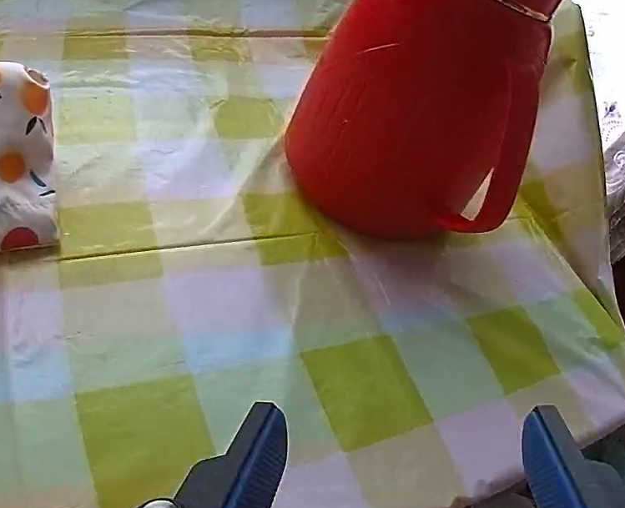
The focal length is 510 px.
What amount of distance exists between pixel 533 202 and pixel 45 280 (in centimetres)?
36.8

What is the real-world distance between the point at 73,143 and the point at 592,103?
397mm

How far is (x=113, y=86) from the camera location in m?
0.35

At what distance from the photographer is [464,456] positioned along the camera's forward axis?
240 millimetres

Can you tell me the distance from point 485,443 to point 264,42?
0.39 metres

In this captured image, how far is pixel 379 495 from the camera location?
8.43 inches

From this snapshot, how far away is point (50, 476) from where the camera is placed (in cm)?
17.6

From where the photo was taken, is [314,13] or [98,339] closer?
[98,339]

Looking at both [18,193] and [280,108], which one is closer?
[18,193]

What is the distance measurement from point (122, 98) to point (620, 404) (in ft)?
1.35

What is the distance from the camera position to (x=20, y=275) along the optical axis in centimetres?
22.9

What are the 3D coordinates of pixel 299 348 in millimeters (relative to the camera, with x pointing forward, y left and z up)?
(256, 7, -47)

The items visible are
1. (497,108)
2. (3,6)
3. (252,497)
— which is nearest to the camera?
(252,497)

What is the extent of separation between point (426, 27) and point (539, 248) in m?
0.21

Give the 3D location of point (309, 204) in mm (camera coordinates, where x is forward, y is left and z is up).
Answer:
(327, 2, 31)

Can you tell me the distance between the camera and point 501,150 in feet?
0.80

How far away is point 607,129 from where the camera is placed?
46.92 inches

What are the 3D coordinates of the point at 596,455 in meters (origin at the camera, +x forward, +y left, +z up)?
(0.418, -0.271, -0.197)

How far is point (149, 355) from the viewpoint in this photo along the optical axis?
22.7 cm

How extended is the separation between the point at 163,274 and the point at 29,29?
287mm

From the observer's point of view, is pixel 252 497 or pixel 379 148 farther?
pixel 379 148

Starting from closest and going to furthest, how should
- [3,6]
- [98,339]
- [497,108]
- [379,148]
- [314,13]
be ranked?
[98,339] → [497,108] → [379,148] → [3,6] → [314,13]

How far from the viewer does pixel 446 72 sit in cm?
24.6
